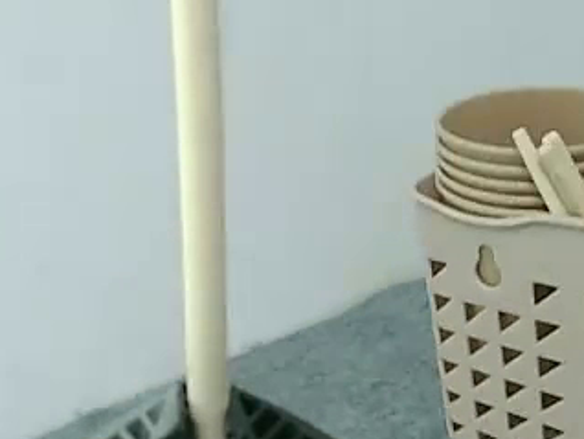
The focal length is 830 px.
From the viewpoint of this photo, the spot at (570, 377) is 30.8 cm away.
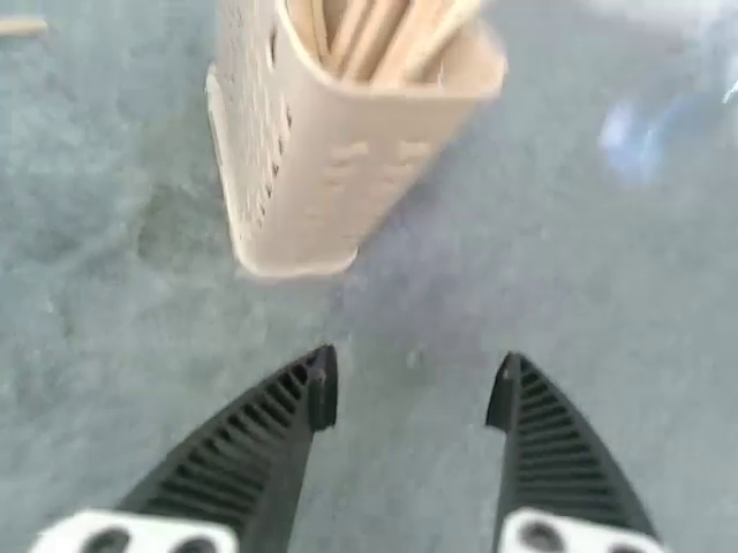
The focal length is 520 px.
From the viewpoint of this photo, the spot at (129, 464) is 23.3 cm away.
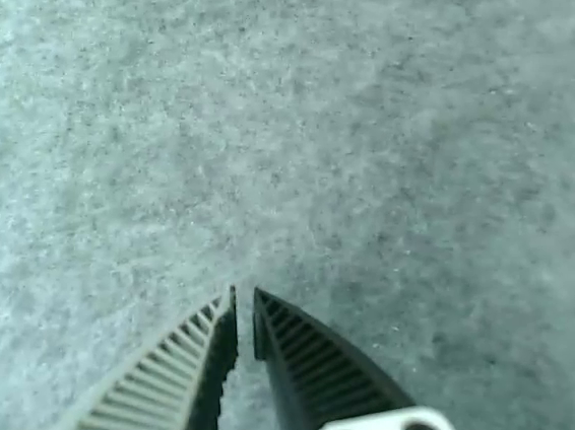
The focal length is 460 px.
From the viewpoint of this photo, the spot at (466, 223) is 14.8 cm away.
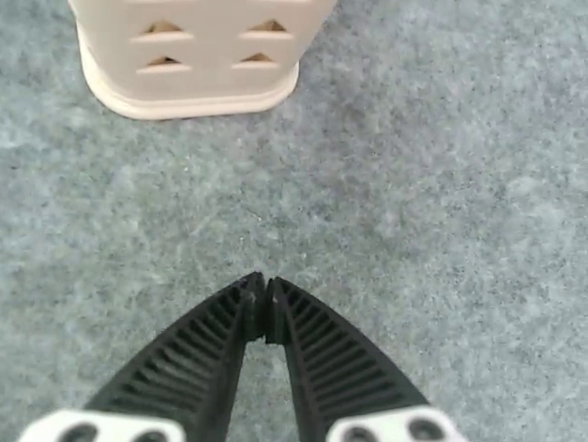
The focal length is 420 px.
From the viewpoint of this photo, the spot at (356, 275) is 15.3 cm away.
